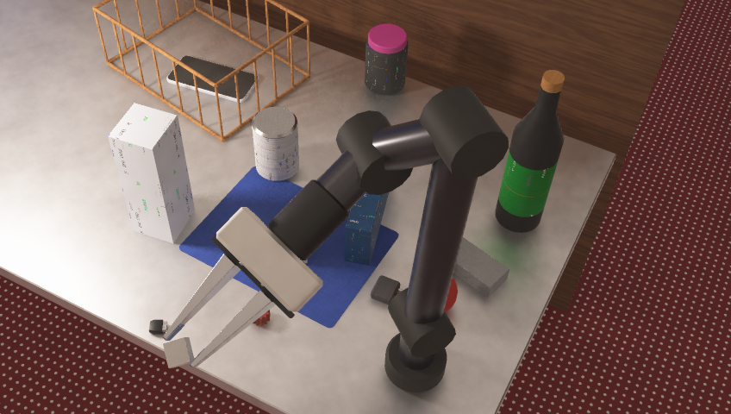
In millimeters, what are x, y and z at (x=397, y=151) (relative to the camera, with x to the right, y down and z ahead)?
(35, -60, 931)

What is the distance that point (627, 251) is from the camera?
226.0cm

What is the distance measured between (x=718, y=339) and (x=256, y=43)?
4.301 ft

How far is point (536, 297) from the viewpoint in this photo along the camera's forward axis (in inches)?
52.31

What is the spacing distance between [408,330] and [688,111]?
1.814 metres

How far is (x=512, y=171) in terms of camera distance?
4.342 ft

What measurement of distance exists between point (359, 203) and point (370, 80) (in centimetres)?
35.3

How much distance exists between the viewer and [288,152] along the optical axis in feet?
4.645

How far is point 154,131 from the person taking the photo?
1.230m

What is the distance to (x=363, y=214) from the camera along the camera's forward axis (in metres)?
1.311

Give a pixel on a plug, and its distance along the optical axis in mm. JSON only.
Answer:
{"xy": [158, 327], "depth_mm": 1260}

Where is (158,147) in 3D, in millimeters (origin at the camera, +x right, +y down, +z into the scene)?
(-294, -85, 1223)

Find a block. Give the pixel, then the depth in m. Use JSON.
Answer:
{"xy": [178, 352], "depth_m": 0.960}

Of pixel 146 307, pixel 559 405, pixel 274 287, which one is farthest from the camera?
pixel 559 405

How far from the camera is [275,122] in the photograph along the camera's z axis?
55.07 inches

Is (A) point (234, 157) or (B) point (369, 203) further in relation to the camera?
(A) point (234, 157)

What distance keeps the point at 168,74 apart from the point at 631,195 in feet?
4.471

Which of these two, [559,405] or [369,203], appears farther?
[559,405]

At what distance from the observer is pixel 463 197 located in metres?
0.931
